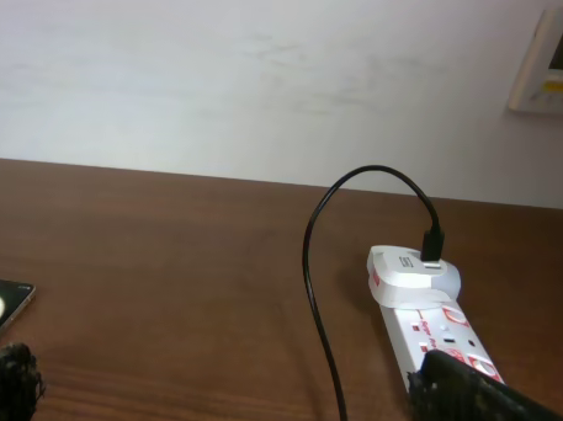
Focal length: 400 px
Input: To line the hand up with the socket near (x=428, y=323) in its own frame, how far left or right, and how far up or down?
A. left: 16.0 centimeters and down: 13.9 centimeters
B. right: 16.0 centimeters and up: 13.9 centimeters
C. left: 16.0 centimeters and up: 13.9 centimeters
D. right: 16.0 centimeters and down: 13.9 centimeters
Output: D
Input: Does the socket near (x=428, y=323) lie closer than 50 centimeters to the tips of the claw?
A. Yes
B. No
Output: A
